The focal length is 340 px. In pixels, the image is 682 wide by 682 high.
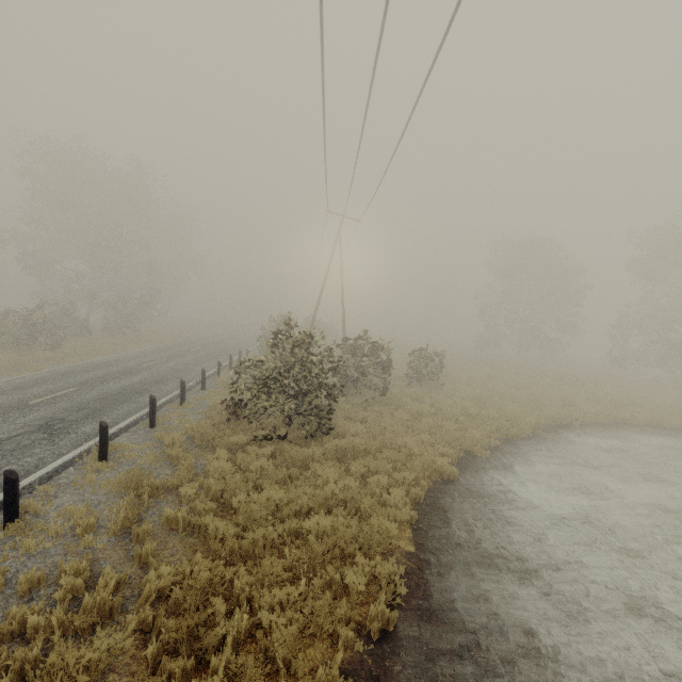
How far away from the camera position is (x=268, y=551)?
588 centimetres

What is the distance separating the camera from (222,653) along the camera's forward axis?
14.2ft

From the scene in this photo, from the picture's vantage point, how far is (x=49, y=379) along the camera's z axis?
583 inches

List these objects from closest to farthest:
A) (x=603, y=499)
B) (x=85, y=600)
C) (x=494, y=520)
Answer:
(x=85, y=600)
(x=494, y=520)
(x=603, y=499)

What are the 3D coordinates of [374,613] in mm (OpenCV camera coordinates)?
(474, 3846, 4816)

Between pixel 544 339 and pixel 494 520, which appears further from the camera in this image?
pixel 544 339

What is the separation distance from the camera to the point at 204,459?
29.9ft

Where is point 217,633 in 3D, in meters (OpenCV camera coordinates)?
(-1.59, 3.78, 4.41)

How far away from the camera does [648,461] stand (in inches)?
492

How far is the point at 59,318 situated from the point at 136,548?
98.9 ft

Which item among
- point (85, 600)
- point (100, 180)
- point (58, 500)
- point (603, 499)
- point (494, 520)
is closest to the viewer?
point (85, 600)

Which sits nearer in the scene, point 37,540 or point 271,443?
point 37,540

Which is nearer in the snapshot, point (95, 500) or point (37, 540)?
point (37, 540)

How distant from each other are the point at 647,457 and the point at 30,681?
17549 mm

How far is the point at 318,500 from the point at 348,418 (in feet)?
20.5

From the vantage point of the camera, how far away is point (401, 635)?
4.80m

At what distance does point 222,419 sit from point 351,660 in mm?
7958

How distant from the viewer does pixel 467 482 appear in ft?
31.4

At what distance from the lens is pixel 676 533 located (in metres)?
8.16

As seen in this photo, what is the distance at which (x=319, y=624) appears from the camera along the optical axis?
462 cm

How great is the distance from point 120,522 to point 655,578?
1004cm

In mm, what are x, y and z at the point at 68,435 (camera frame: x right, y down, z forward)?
(-7541, 2612, 9445)
